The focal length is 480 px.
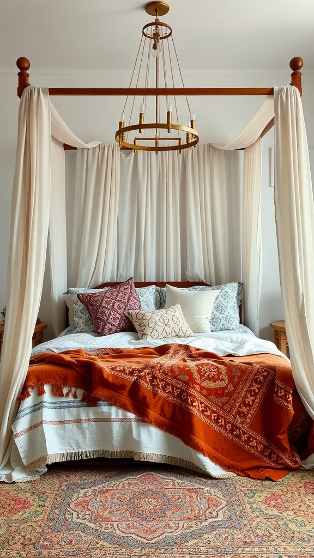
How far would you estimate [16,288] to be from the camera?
288 cm

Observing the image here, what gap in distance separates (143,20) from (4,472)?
11.1 feet

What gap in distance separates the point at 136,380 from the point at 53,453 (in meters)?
0.61

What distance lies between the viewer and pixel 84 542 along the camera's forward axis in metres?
2.11

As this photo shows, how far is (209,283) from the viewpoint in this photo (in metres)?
4.73

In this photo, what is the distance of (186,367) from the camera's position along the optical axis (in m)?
2.86

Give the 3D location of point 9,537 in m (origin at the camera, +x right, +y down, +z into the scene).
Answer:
(-0.66, 1.15, 2.15)

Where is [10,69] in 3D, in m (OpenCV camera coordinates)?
(-1.42, -2.04, 4.68)

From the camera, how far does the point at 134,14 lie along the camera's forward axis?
12.0 ft

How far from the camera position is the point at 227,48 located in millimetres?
4293

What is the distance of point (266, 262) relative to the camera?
4844mm

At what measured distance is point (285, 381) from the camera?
2.82 m

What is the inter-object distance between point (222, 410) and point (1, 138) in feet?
11.3

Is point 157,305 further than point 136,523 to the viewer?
Yes

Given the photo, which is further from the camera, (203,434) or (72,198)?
(72,198)

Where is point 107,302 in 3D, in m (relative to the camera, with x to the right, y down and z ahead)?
(-0.42, 0.20, 4.09)

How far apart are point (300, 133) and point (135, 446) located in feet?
6.83

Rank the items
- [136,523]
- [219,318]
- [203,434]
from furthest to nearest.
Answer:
[219,318] → [203,434] → [136,523]

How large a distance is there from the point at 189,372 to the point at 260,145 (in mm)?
2380

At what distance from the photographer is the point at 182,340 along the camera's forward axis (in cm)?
367

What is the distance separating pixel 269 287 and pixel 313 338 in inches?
81.4

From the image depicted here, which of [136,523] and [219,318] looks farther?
[219,318]

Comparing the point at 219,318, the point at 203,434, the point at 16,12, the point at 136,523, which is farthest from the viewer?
the point at 219,318
